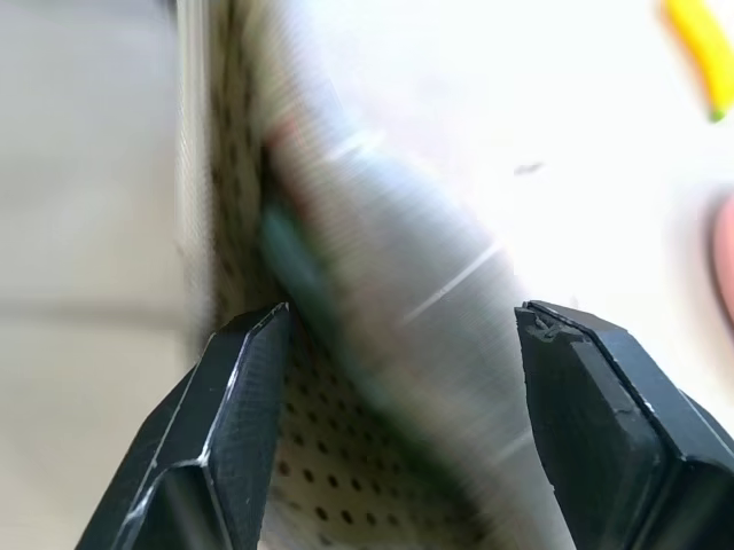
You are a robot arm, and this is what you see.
Could you tell me how far apart the point at (677, 445) and the point at (208, 376) really are? Use cm. No need to be exact.
7 cm or so.
Would the point at (677, 445) be more than 4 cm from the camera in this shot?
yep
Estimate the true distance between the point at (244, 418) and the point at (638, 344). Use cm. No need to be exact.
Somewhere around 6 cm.
What is the depth value of the point at (595, 331)? Use cm. No need to be exact.
7 cm or so.
camera to the point at (638, 344) distance pls
Use cm. No need to be exact.
7 cm.
Please estimate how far the point at (520, 334) lies from the point at (595, 331). Use cm. No need to be exact.
About 2 cm.
